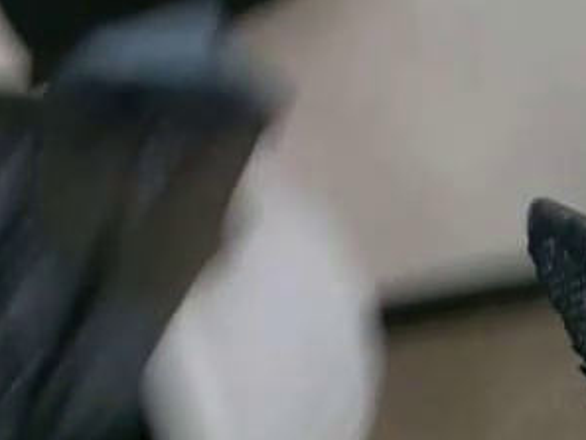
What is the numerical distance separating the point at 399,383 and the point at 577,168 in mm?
253

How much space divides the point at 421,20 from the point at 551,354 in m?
0.33

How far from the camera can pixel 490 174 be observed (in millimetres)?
632

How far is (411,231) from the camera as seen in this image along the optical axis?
0.68 m

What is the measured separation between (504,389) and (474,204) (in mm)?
160

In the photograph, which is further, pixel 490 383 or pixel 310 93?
pixel 490 383

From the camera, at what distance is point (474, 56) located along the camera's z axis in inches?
21.71

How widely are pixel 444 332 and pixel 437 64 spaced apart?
28.9 cm

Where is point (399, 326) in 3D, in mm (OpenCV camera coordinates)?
(116, 91, 779)

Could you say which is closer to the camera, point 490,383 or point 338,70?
point 338,70

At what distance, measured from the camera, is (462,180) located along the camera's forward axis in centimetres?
63.8

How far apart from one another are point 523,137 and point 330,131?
0.537 ft

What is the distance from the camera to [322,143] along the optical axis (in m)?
0.61

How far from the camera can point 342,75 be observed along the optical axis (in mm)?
566

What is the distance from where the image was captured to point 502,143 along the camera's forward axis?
0.61 metres

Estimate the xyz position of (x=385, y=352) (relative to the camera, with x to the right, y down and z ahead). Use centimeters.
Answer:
(10.2, 11.5, 78.8)

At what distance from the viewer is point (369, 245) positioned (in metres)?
0.70

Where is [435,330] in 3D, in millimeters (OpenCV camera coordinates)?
(153, 92, 772)

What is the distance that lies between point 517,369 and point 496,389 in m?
0.03

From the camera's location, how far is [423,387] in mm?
747
